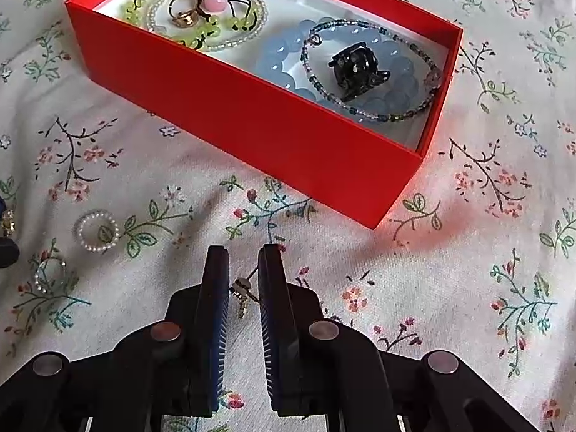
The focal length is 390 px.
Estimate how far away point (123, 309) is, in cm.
14.4
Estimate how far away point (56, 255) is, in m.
0.15
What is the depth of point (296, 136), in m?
0.15
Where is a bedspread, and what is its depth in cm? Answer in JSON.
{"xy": [523, 219], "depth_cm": 15.6}
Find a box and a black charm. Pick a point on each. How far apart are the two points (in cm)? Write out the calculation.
Box: at (243, 100), depth ≈ 14.8 cm
Black charm: at (354, 68), depth ≈ 15.6 cm
Difference across the image ≈ 5.0 cm
Depth difference = 15.6 - 14.8 = 0.8 cm
Straight-line distance = √(difference across the image² + depth difference²) = √(5.0² + 0.8²) = 5.1 cm
